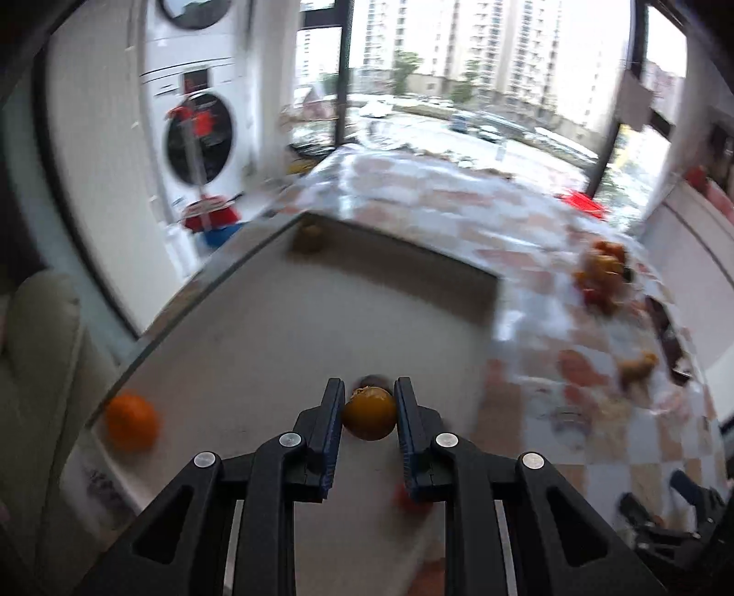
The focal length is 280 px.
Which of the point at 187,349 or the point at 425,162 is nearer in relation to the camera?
the point at 187,349

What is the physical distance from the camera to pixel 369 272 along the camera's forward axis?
271 mm

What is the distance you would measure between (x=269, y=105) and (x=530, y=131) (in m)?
2.68

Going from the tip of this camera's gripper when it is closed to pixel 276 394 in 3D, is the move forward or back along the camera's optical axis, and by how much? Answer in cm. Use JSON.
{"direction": "forward", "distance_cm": 4.7}

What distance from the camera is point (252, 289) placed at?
242 mm

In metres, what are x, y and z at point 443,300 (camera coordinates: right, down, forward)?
(0.067, -0.011, 0.253)

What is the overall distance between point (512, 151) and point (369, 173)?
9.411ft

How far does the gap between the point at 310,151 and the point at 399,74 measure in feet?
6.64

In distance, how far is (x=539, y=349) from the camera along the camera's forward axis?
227mm

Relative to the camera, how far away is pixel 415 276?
0.880 ft

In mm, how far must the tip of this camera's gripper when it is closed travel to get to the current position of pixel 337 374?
68

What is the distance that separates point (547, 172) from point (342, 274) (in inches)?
117.11

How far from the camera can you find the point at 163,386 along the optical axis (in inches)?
6.57

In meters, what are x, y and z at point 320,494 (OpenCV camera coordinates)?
(-0.014, 0.051, 0.067)

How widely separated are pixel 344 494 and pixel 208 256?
1273mm

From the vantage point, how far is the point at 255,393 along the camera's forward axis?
17.7 cm

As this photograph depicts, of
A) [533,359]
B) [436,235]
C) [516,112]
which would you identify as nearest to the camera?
[533,359]

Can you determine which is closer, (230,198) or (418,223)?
(418,223)

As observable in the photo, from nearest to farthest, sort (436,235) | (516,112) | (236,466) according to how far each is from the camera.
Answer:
1. (236,466)
2. (436,235)
3. (516,112)

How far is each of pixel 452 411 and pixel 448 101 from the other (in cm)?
341.1

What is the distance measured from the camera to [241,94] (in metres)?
1.16

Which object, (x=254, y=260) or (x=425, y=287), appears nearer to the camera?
(x=254, y=260)

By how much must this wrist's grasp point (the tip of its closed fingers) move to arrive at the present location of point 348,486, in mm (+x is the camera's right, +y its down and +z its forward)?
(-12, 66, 13)

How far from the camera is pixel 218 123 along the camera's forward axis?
104.5 centimetres

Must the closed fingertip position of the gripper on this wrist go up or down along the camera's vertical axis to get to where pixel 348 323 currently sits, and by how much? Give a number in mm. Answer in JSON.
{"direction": "up", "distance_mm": 26}

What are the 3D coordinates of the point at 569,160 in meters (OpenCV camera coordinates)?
(2.147, -1.640, 2.143)

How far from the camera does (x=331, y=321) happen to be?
227 millimetres
